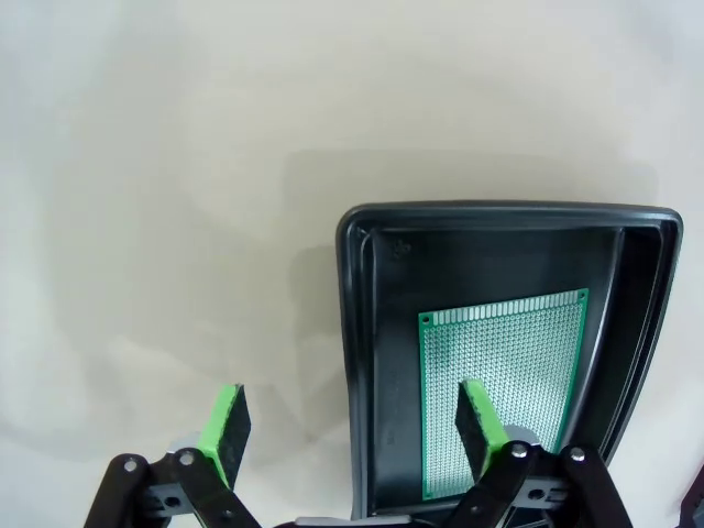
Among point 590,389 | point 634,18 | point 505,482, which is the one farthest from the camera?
point 590,389

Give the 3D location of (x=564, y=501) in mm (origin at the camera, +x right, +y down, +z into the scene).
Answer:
(58, 63, 84)

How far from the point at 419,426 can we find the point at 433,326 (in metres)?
0.055

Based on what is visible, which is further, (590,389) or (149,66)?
(590,389)

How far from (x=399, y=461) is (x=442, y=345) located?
7.0 centimetres

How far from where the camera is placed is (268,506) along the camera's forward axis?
0.199 meters

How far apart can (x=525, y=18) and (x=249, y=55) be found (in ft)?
0.341

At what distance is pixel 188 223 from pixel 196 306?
35mm

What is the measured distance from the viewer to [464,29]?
0.121 meters

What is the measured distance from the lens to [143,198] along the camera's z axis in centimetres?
13.8

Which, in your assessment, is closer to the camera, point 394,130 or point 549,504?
point 549,504

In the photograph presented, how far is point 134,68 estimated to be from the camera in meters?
0.120

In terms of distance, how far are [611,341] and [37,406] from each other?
317 mm

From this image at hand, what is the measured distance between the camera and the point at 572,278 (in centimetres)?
15.6

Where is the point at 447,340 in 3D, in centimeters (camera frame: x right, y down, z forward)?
(4.0, 3.0, 16.2)

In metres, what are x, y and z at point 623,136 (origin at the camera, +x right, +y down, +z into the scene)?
(0.116, -0.057, 0.135)

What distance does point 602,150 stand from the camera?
5.38 inches

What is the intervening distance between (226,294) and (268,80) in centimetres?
8.3

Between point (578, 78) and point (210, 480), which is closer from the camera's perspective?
point (210, 480)

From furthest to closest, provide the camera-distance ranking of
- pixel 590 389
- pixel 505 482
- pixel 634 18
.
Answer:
pixel 590 389, pixel 634 18, pixel 505 482

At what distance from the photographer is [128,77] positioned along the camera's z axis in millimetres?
121

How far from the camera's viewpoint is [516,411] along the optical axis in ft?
0.587

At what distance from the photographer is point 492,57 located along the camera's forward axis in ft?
0.409
